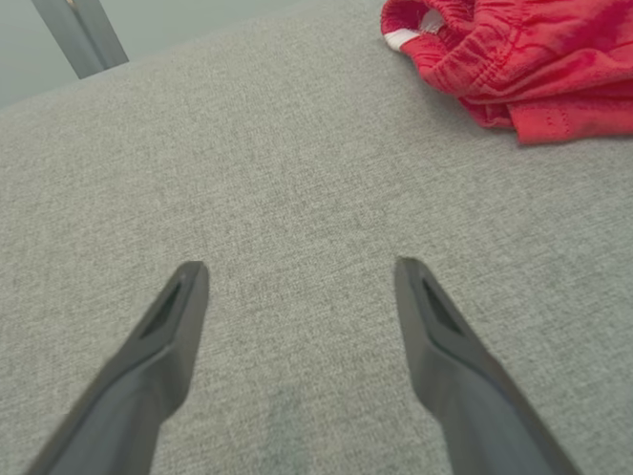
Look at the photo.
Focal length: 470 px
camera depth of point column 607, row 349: 13.4 centimeters
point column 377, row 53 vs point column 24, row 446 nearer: point column 24, row 446
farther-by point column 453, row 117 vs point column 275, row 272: 4.3 centimeters
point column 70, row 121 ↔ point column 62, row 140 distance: 2.3 centimeters
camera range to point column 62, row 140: 26.3 centimeters
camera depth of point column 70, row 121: 28.0 centimeters
